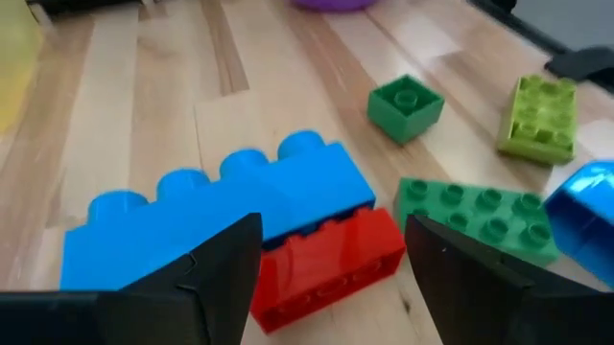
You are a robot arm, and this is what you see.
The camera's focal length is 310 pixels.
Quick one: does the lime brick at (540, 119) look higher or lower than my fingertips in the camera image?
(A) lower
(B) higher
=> B
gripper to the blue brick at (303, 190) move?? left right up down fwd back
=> left 1.2 centimeters, then up 0.4 centimeters, then forward 2.7 centimeters
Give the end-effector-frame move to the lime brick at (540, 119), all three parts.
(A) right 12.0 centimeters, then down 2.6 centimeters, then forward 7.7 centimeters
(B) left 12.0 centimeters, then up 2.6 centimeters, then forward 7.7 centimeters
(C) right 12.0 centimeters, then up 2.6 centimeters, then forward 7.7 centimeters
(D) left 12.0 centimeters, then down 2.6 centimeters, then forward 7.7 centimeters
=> C
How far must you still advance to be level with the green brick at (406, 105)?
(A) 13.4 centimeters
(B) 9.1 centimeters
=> B
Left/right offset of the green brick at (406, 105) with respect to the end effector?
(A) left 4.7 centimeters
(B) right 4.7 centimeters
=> B
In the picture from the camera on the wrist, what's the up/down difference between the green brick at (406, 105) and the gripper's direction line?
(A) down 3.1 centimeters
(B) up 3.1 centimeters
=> B
